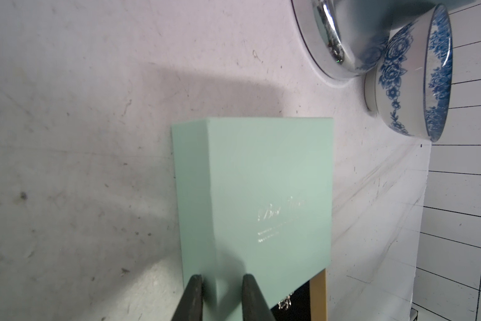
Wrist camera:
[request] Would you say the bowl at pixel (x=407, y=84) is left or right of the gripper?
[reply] Right
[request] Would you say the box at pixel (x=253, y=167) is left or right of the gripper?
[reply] Right
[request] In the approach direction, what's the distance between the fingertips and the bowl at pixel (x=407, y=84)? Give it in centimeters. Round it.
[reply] 13 cm
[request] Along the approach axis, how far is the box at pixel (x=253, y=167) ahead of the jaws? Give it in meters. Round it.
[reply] 0.02 m
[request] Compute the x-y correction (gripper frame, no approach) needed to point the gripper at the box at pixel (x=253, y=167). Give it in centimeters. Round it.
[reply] 2 cm to the right, then 5 cm up
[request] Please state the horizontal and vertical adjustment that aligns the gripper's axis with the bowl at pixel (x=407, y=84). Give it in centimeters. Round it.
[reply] 17 cm to the right, then 6 cm up
